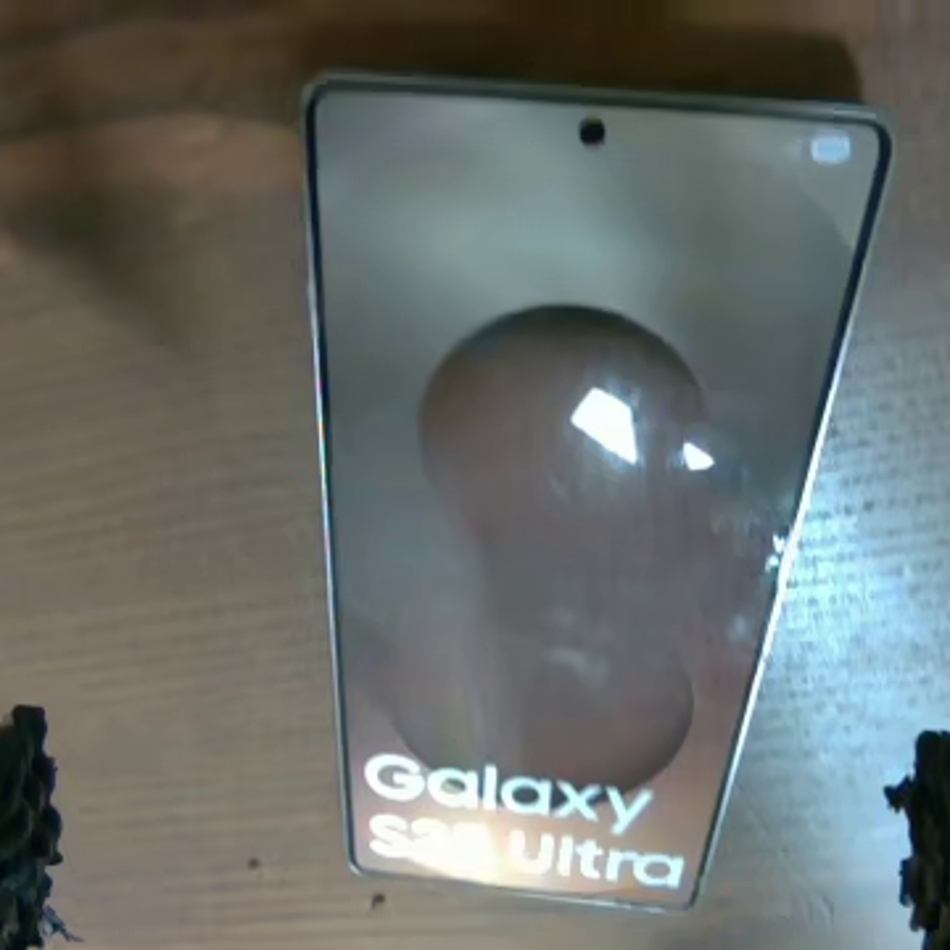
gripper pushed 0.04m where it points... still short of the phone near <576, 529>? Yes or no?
yes
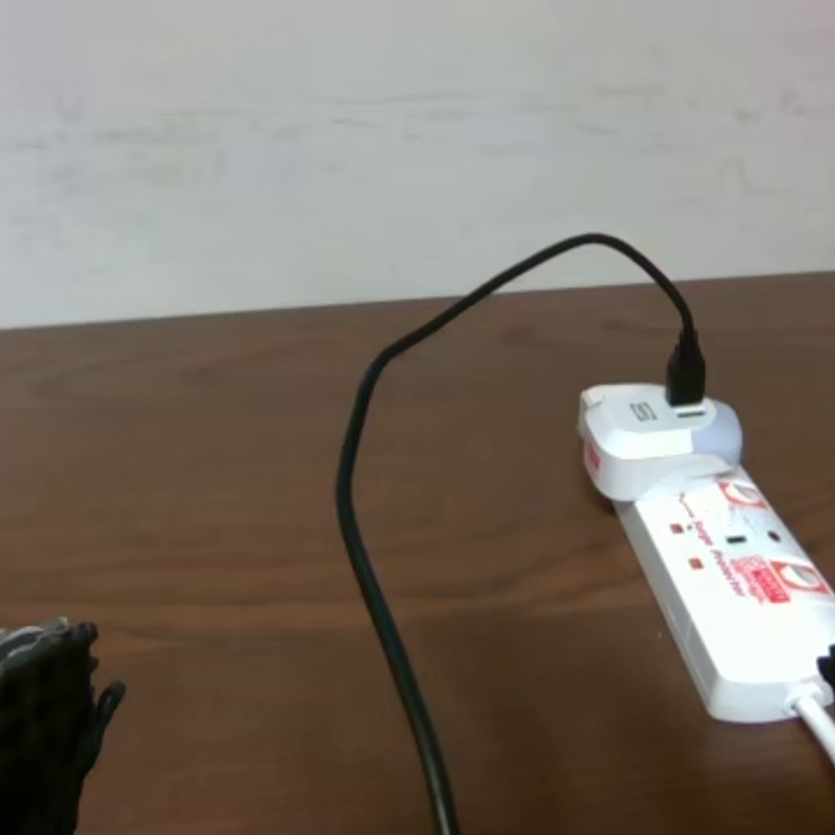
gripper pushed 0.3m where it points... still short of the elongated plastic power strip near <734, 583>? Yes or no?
no
